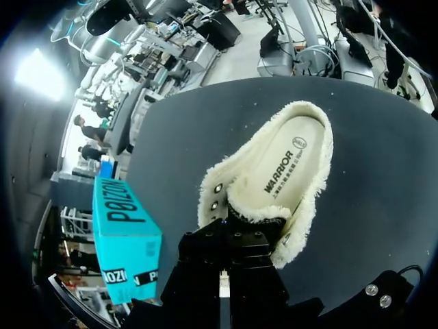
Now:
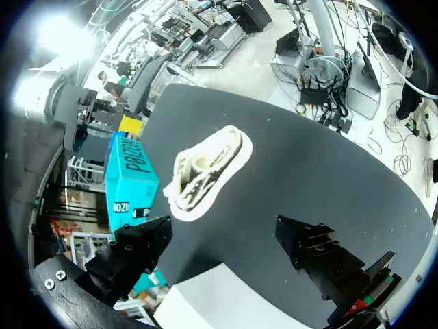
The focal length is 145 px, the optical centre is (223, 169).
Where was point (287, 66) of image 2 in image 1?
[276, 67]
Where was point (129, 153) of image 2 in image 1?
[112, 197]
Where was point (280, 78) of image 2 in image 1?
hidden
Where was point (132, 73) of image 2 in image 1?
[111, 114]
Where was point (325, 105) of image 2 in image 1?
hidden
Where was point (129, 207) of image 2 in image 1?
[127, 275]
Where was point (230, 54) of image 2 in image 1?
[207, 75]
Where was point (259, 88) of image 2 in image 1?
hidden
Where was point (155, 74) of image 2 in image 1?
[134, 103]
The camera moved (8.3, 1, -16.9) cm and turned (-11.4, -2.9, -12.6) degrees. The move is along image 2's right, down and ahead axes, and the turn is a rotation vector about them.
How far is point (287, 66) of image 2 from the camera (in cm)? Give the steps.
Match in image 1: (276, 67)
Lens distortion: too large to triangulate
Depth by eye ≈ 71.6 cm
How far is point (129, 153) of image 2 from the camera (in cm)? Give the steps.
Match in image 1: (112, 197)
Lens distortion: too large to triangulate
Depth by eye ≈ 52.8 cm
